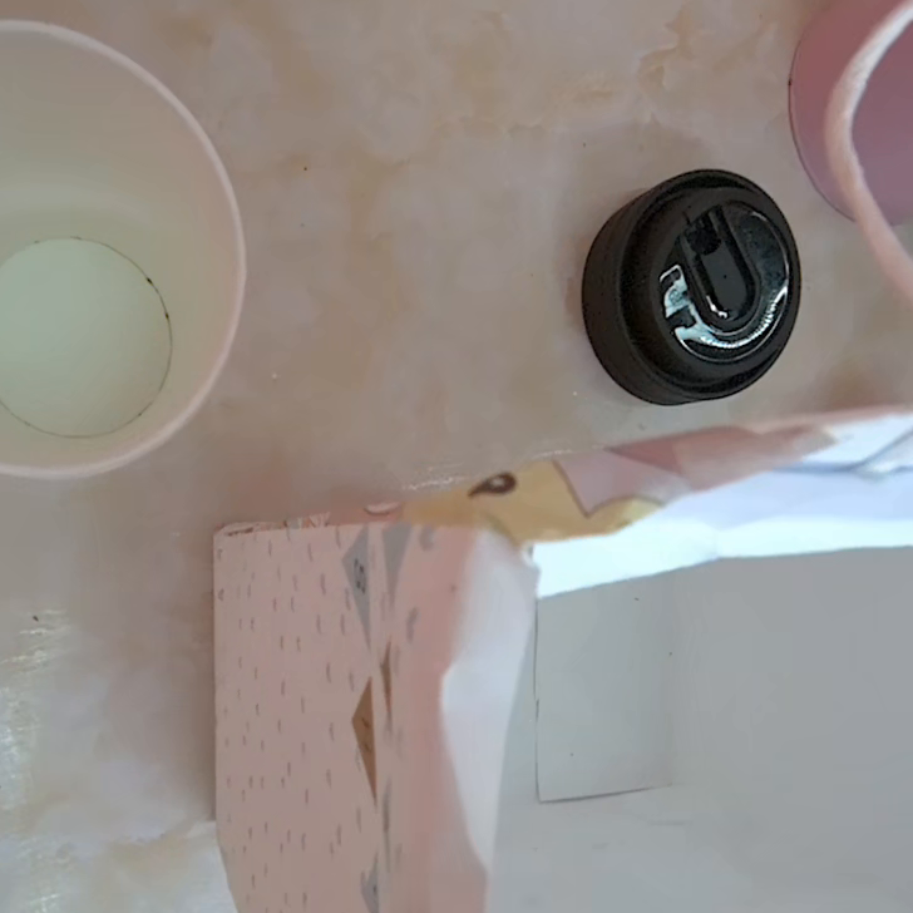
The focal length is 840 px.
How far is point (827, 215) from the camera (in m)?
0.415
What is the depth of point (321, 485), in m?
0.343
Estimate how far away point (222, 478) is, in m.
0.331
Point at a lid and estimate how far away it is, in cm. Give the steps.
Pixel: (695, 262)
Endpoints: (583, 287), (799, 287)
Span in pixels = 799 - 583 = 216 px
Physical span: about 9.0 cm
Depth = focal length * physical span / span in pixels = 840 * 9.0 / 216 = 35.0 cm
